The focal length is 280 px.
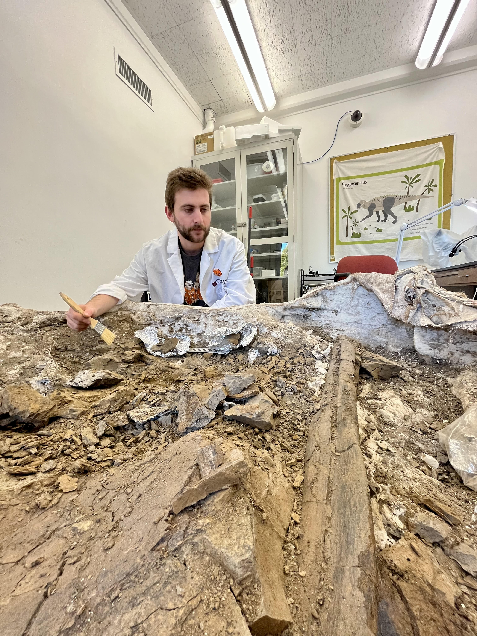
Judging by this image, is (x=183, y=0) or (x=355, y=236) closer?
(x=183, y=0)

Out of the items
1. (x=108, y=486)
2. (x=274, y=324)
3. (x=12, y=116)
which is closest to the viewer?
(x=108, y=486)

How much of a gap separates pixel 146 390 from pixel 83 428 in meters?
0.18

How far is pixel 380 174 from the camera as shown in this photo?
3.27m

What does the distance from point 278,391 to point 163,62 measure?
144 inches

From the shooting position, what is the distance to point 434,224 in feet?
10.2

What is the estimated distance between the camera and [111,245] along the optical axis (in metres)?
2.25

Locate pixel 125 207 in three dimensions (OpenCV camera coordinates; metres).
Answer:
(-0.99, -0.97, 2.41)

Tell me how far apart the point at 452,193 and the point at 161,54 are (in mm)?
3421

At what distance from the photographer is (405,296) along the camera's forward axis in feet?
3.28

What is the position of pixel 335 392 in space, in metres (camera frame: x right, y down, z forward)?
(0.26, 0.20, 0.72)

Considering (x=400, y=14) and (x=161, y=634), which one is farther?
(x=400, y=14)

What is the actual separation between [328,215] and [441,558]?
142 inches

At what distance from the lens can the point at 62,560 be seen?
368mm

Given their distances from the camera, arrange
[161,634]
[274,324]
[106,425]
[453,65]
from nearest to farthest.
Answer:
[161,634]
[106,425]
[274,324]
[453,65]

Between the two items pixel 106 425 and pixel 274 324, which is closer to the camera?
pixel 106 425

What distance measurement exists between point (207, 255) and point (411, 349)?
3.93 ft

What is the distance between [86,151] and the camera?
2035mm

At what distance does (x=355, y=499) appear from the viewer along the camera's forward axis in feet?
1.46

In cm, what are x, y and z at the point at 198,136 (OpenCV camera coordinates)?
(-49, -226, 343)

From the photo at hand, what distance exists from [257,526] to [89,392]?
590 mm

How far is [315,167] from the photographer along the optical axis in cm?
353

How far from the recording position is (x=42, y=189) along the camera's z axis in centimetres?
173
